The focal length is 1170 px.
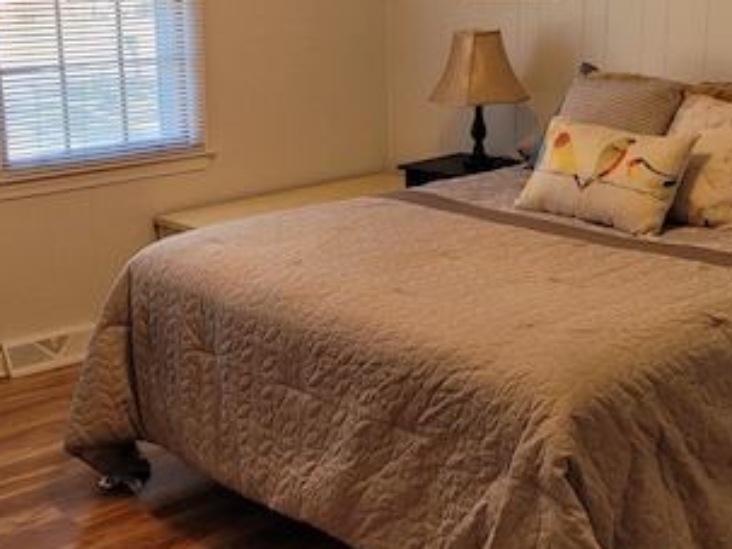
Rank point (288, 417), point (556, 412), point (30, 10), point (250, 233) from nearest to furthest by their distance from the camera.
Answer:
point (556, 412), point (288, 417), point (250, 233), point (30, 10)

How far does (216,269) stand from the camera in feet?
8.79

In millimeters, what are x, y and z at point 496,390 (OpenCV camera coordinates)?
(223, 198, 2021)

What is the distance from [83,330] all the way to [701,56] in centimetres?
225

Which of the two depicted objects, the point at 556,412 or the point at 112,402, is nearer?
the point at 556,412

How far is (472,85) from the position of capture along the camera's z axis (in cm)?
399

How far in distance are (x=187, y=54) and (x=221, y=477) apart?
6.45 feet

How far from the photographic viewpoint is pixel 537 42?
4.20 m

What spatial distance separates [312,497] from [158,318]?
651 mm

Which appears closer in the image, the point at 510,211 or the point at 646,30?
the point at 510,211

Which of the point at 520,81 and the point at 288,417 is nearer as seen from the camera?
the point at 288,417

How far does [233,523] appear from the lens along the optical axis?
2828mm

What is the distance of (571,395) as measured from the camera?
195 cm

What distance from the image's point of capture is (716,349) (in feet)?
7.20

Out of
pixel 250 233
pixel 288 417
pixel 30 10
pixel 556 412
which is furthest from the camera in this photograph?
pixel 30 10

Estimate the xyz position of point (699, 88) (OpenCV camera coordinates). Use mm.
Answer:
(945, -528, 3367)

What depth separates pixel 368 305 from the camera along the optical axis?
236 centimetres

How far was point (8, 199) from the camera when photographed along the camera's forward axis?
151 inches

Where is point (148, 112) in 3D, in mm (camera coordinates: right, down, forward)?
(-772, -575, 4137)

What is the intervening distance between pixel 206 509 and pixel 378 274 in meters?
0.80

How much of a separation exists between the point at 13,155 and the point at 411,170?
141 cm

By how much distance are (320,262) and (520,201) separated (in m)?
0.80

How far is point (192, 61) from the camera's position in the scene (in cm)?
418
